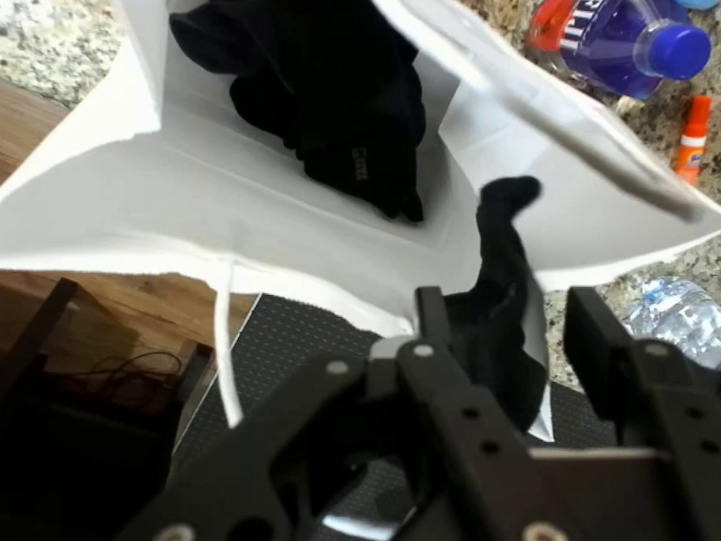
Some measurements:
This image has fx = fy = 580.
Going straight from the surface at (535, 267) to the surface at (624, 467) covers 13.4 cm.
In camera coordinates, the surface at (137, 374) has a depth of 162.4 cm.
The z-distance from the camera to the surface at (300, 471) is 9.8 cm.
